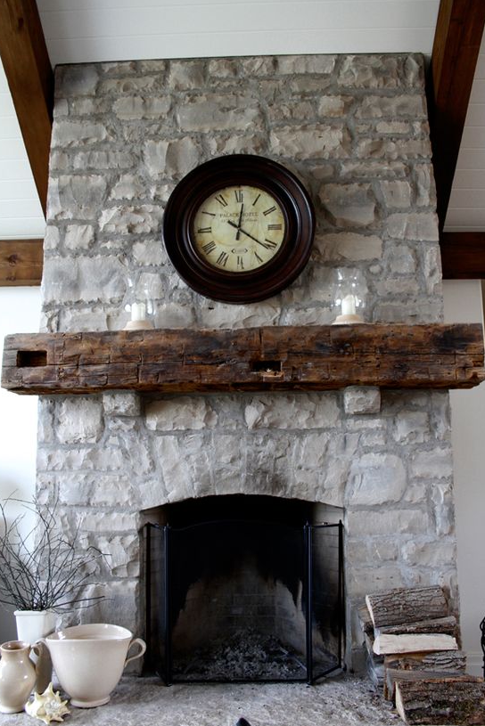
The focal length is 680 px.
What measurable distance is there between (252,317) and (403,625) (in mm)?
1358

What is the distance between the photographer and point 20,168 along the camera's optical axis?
361 cm

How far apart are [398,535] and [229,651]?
0.89 m

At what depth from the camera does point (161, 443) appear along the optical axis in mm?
2845

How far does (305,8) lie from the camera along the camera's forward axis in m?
2.98

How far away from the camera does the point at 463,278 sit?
3906 millimetres

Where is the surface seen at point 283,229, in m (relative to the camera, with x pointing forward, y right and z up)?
(2.93, 0.18, 0.58)

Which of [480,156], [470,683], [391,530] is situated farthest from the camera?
[480,156]

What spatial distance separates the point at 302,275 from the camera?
9.66ft

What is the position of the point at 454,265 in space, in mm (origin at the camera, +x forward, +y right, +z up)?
(3866, 1202, 552)

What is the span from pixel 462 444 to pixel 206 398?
5.70ft

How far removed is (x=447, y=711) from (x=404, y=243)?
1.82 metres

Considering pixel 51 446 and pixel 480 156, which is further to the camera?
pixel 480 156

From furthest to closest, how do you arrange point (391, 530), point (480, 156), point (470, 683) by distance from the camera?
point (480, 156) → point (391, 530) → point (470, 683)

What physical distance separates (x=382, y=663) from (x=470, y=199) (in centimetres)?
245

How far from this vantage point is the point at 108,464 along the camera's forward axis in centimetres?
285

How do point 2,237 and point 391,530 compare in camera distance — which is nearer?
point 391,530

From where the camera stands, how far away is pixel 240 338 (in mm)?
2652

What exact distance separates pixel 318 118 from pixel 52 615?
7.78 ft

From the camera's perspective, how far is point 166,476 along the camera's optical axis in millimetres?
2828

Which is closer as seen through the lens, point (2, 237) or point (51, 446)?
point (51, 446)

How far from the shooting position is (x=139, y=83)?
3122 millimetres

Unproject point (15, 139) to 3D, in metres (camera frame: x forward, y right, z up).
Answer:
(3.46, -1.16, 1.14)
